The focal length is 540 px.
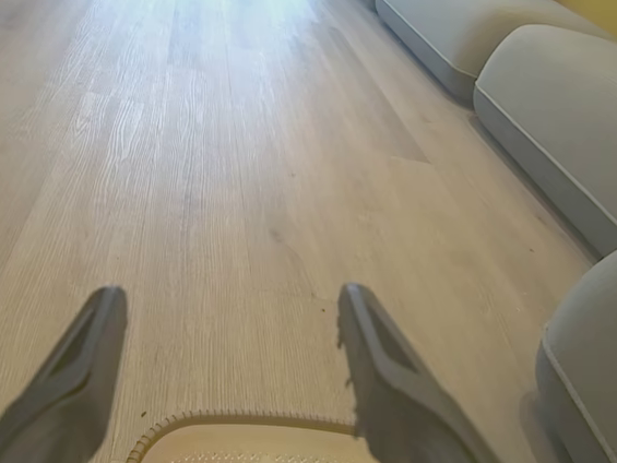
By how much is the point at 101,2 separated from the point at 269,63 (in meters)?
0.64

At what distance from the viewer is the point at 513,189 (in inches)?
60.17

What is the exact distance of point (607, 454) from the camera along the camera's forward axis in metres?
0.65

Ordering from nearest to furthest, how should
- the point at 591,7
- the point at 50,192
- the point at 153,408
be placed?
the point at 153,408
the point at 50,192
the point at 591,7

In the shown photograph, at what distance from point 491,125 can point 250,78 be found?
2.507ft

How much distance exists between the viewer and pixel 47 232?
0.82m

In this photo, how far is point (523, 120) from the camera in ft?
5.19

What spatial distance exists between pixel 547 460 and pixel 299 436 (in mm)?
450

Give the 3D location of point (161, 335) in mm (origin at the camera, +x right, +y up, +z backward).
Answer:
(-209, -147, -731)

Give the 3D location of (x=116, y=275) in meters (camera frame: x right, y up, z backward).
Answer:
(-0.298, -0.068, -0.794)

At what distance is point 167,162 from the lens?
1.10 meters

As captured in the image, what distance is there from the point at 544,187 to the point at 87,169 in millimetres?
1154

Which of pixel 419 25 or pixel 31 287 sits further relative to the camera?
pixel 419 25

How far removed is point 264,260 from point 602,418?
53.4 cm

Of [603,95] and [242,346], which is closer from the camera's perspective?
[242,346]

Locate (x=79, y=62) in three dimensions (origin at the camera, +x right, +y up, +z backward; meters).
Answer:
(-0.611, 0.450, -1.359)

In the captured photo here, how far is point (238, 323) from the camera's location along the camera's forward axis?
0.80 meters

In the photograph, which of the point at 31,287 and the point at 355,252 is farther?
the point at 355,252

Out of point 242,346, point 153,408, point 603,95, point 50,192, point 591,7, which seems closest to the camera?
point 153,408

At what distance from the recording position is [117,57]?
1.47m

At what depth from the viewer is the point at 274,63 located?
5.942ft

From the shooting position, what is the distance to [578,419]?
0.70m

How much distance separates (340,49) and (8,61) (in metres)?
1.29
